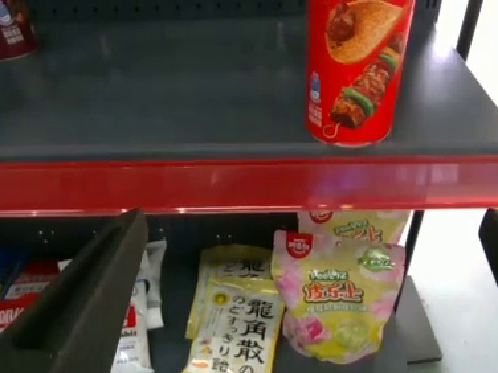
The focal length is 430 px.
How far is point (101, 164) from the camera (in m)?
0.312
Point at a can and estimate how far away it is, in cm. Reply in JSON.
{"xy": [356, 28], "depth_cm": 25.4}
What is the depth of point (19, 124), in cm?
34.8
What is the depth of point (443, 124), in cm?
33.5
